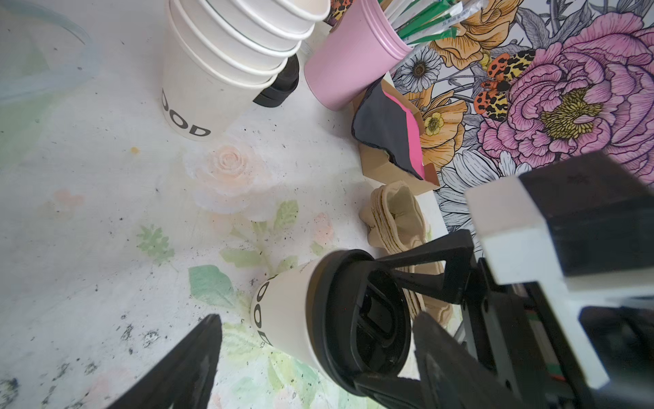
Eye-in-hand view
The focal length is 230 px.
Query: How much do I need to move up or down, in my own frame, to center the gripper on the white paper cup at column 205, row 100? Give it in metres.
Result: Nudge it 0.069 m up.
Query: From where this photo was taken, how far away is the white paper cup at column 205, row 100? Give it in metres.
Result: The white paper cup at column 205, row 100 sits about 0.195 m away.
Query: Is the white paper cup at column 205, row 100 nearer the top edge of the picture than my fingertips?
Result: Yes.
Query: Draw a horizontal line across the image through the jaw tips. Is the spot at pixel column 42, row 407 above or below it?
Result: In the image, the spot at pixel column 42, row 407 is below the jaw tips.
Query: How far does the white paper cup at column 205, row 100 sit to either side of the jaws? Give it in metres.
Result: 0.097 m left to line up with the white paper cup at column 205, row 100.
